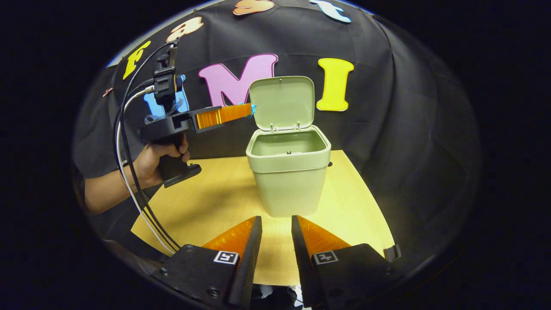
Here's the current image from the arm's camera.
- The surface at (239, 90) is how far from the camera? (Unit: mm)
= 523
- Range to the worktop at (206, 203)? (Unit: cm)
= 50.8
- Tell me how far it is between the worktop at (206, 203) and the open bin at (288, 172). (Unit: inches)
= 16.1
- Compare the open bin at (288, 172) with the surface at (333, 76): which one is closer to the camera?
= open bin at (288, 172)
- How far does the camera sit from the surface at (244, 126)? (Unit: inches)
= 26.4
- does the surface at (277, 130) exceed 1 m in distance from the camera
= No
